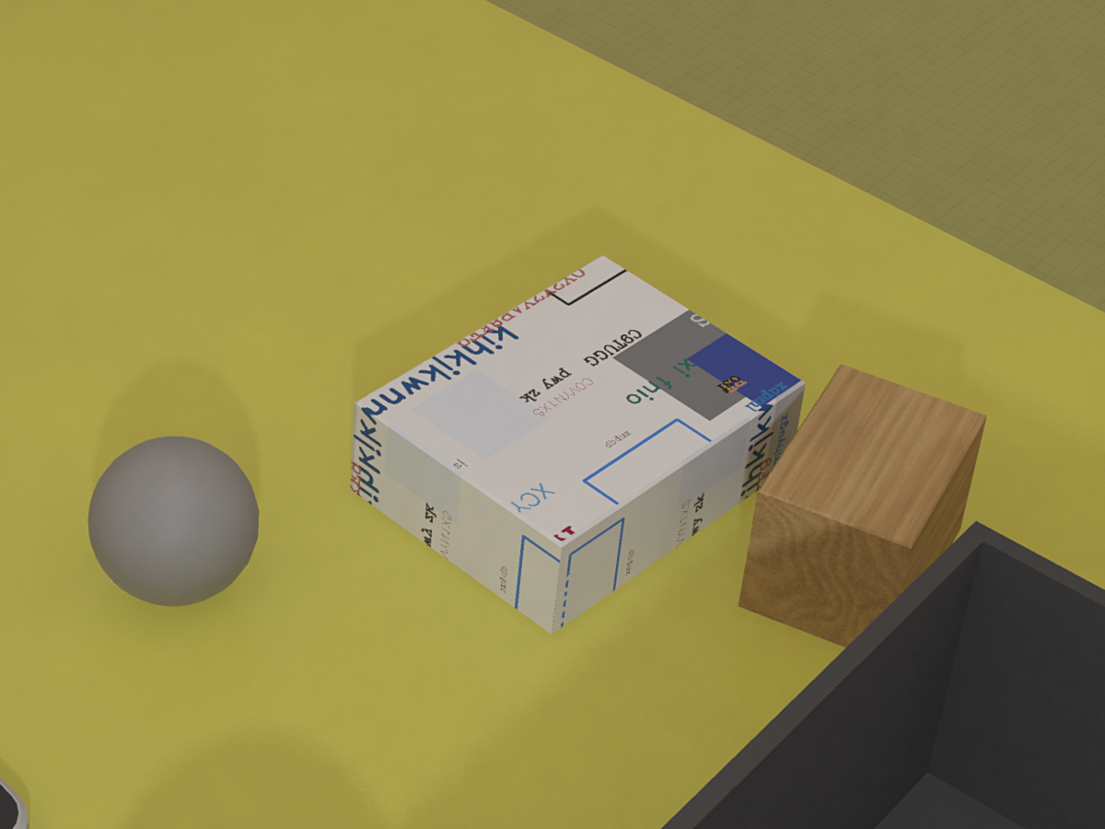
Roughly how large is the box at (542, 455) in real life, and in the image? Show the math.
True span ≈ 9.5 cm
Endpoints: (422, 540), (722, 330)
Apparent span = √((722 - 422)² + (540 - 330)²) = 366 px
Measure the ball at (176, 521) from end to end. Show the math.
True span ≈ 3.9 cm
Endpoints: (88, 521), (258, 521)
Apparent span = 258 - 88 = 170 px
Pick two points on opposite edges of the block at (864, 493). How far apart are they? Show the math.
True span ≈ 6.6 cm
Endpoints: (814, 635), (903, 386)
Apparent span = √((903 - 814)² + (635 - 386)²) = 264 px
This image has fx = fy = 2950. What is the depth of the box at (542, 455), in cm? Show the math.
Depth = focal length × true span / apparent span = 2950 × 9.5 / 366 = 76.6 cm
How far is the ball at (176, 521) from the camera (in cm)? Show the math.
Depth = focal length × true span / apparent span = 2950 × 3.9 / 170 = 67.7 cm
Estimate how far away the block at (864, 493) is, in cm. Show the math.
Depth = focal length × true span / apparent span = 2950 × 6.6 / 264 = 73.8 cm
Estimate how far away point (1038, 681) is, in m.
0.64
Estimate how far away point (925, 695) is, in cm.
64.3
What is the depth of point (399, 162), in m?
0.84
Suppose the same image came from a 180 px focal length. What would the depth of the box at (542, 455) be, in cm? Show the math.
Depth = focal length × true span / apparent span = 180 × 9.5 / 366 = 4.7 cm
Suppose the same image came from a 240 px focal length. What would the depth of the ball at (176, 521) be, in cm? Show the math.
Depth = focal length × true span / apparent span = 240 × 3.9 / 170 = 5.5 cm
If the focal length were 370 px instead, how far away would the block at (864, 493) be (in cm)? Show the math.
Depth = focal length × true span / apparent span = 370 × 6.6 / 264 = 9.2 cm
